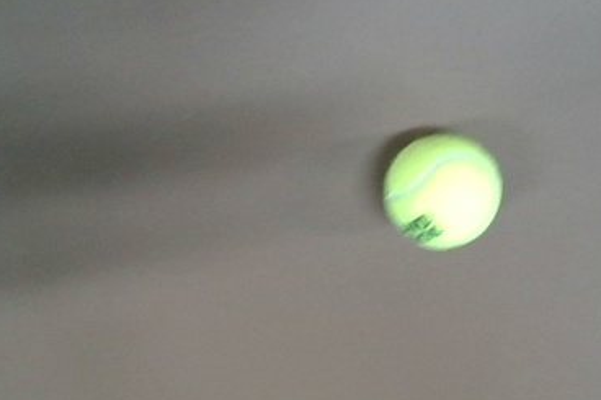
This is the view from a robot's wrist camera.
Compared to 3 cm, is the yellow tennis ball wider?
A. Yes
B. No
Answer: A.
Find the depth of the yellow tennis ball.
A. 12.5 cm
B. 35.0 cm
C. 20.9 cm
D. 58.6 cm
Answer: B.
